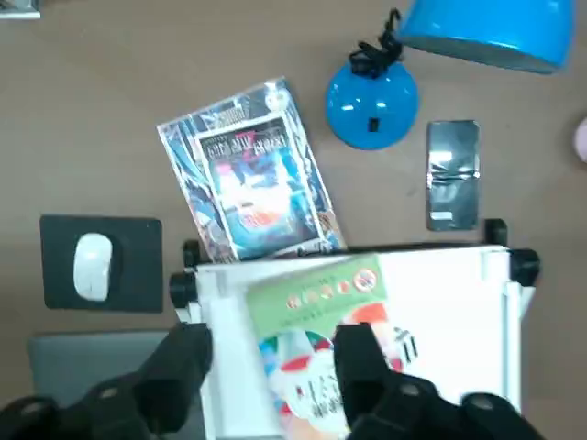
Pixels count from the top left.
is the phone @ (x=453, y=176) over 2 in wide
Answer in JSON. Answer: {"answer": true}
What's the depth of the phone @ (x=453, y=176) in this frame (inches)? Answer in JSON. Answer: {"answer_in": 21.3}
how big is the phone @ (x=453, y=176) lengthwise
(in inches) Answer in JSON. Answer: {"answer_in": 6.5}
